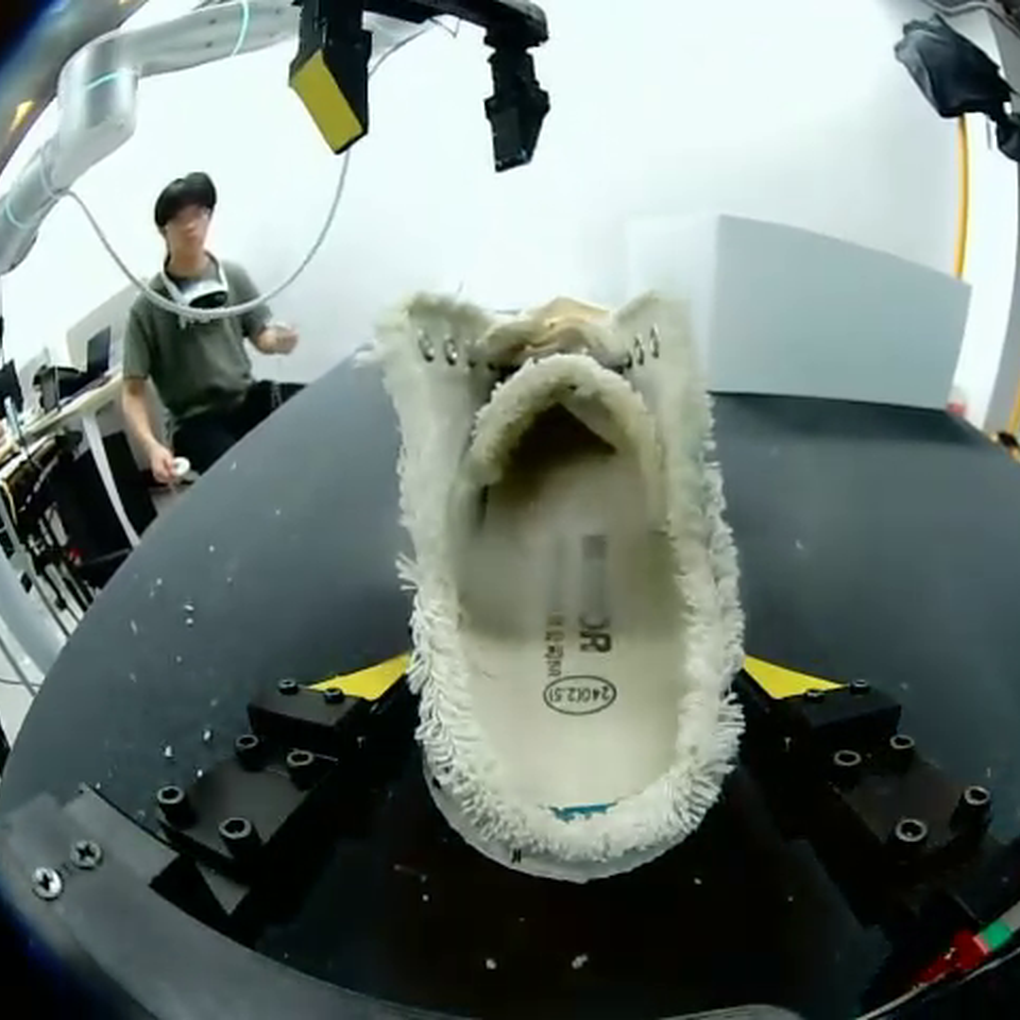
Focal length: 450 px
- width of the shoe at pixel (x=566, y=534) (inches): 2.9
- Euclidean distance the pale insole at pixel (x=570, y=615) to the shoe at pixel (x=566, y=534) (inches): 1.1
- lens-to-pale insole at pixel (x=570, y=615) distance (inches): 4.6
